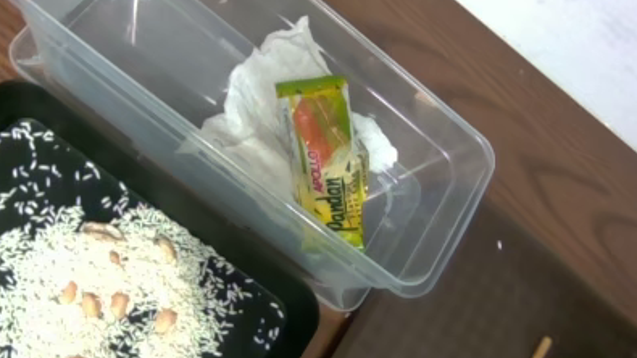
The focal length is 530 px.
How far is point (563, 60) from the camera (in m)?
0.516
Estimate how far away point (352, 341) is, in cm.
41.6
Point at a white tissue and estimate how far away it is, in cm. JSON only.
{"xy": [244, 131], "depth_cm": 40.4}
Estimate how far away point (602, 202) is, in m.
0.526
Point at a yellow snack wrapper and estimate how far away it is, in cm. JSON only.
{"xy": [331, 155], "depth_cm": 39.5}
